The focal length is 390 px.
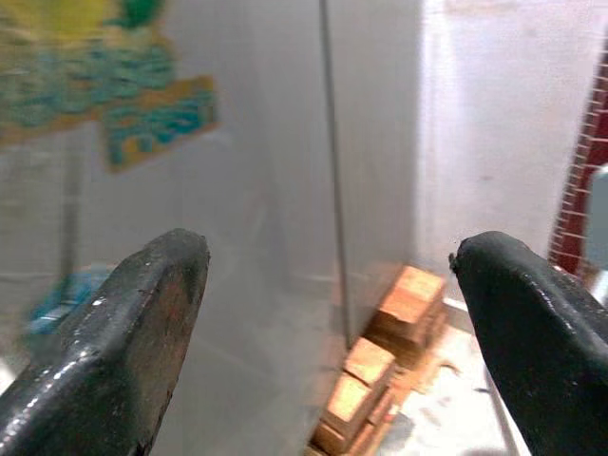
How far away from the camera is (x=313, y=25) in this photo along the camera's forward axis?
49.6cm

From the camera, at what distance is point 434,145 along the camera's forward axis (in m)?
0.91

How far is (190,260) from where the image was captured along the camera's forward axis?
0.275 ft

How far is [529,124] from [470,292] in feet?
2.72

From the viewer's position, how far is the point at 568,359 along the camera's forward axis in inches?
2.42

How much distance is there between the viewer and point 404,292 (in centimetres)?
98.7

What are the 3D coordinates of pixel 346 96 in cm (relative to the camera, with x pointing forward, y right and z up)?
(60.0, 7.0, 20.2)

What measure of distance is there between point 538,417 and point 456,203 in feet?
3.09

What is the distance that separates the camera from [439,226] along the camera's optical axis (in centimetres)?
100.3

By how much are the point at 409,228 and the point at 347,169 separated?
0.43 m

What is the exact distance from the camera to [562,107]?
0.72m

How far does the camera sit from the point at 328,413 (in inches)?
30.45

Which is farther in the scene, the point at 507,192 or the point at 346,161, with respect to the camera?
the point at 507,192

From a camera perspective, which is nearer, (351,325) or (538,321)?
(538,321)

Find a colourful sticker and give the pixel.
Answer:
(104, 89)

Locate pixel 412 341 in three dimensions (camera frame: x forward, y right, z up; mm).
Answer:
(937, 272, -285)

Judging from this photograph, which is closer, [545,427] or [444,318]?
[545,427]

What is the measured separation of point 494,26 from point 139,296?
2.875ft
